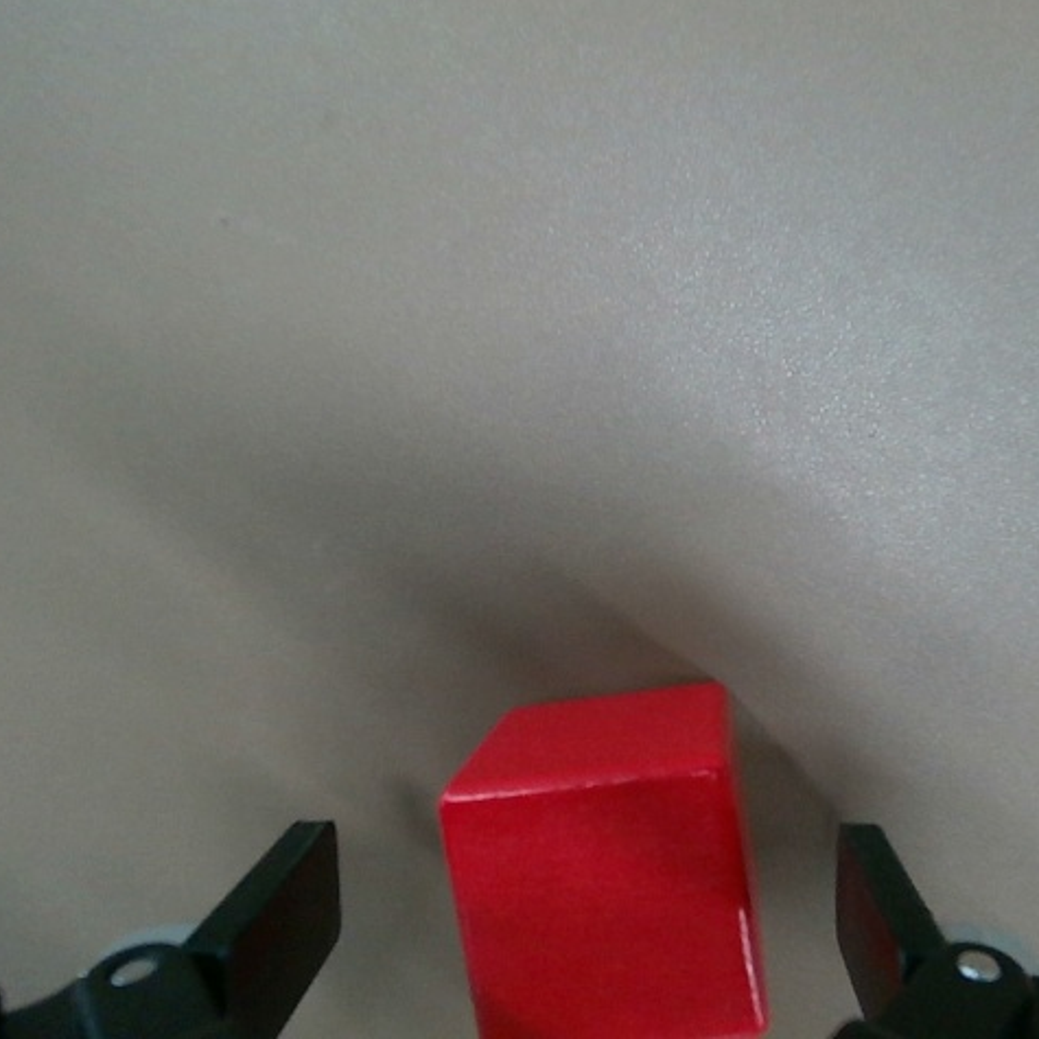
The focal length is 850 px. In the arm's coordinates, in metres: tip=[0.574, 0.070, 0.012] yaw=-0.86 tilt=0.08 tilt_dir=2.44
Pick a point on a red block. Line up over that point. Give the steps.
Red block: at (589, 814)
Spot straight below the gripper: (590, 844)
Gap right in the image: about 0.004 m
Gap up in the image: about 0.018 m
Image right, in the arm's axes = (cos(yaw), sin(yaw)) = (cos(-0.86), sin(-0.86)) = (0.652, -0.758)
Image up, in the arm's axes = (-sin(yaw), cos(yaw)) = (0.758, 0.652)
Move = gap right * image right + gap up * image up = 0.004 * (0.652, -0.758) + 0.018 * (0.758, 0.652) = (0.016, 0.009) m
Target = tip + move = (0.574, 0.070) + (0.016, 0.009) = (0.590, 0.079) m
Length of the move = sqrt(0.016^2 + 0.009^2) = 0.018 m
Lined up before moving (within 0.02 m)? 0.018 < 0.02, so yes
